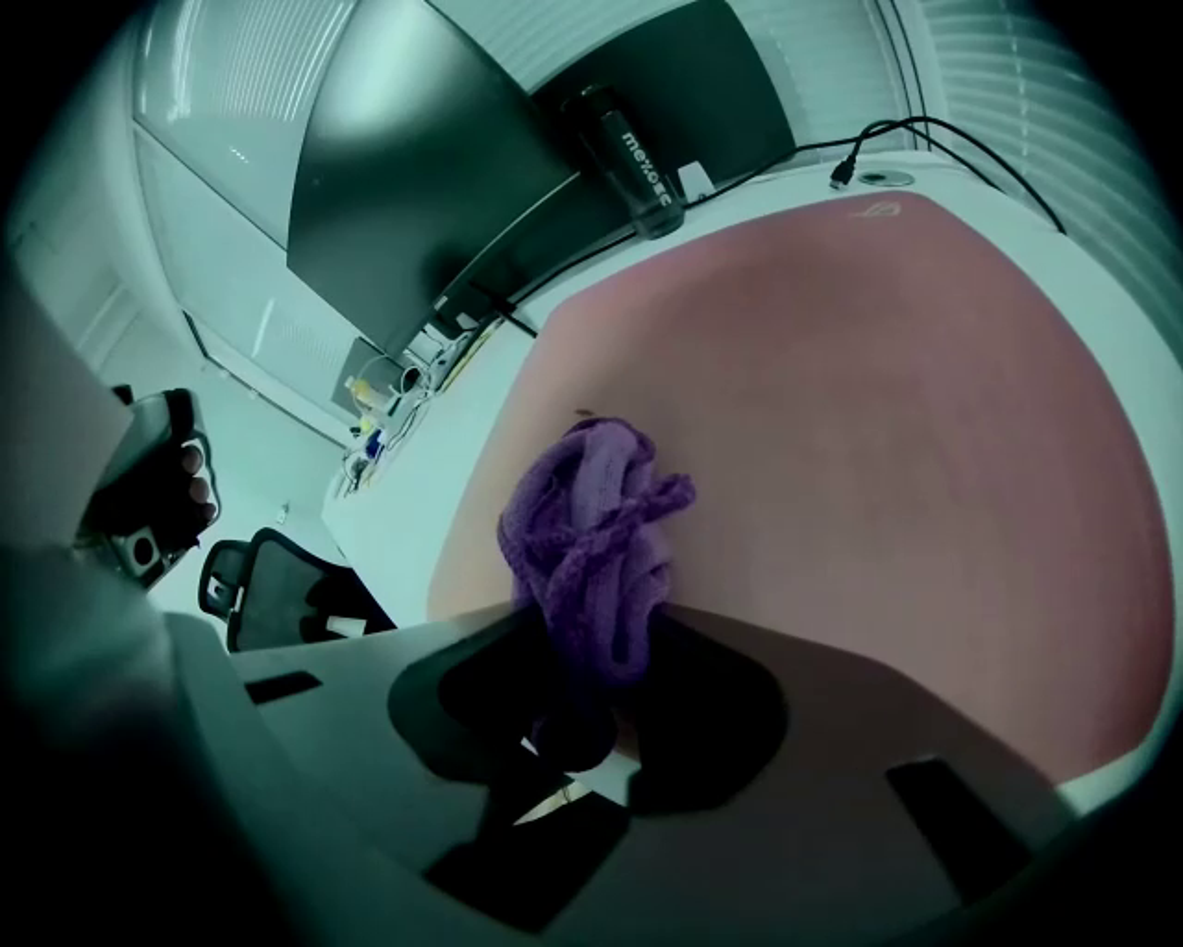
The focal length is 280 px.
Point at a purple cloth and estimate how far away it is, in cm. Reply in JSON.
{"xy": [585, 550], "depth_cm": 8.5}
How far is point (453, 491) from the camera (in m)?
0.28
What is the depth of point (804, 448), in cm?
10.3
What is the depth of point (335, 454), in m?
2.07
